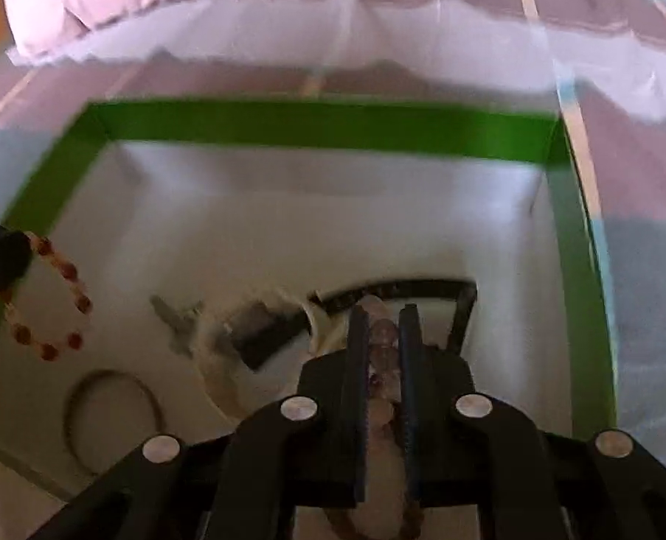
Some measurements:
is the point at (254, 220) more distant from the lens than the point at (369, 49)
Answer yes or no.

No.

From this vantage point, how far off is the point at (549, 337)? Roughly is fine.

Roughly 181 mm.

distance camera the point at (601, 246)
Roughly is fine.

It's 221 mm away.

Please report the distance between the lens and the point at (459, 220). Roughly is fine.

Roughly 242 mm.

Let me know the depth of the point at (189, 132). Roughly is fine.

The depth is 241 mm.

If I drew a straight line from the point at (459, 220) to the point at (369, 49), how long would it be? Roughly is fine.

Straight line: 201 mm.

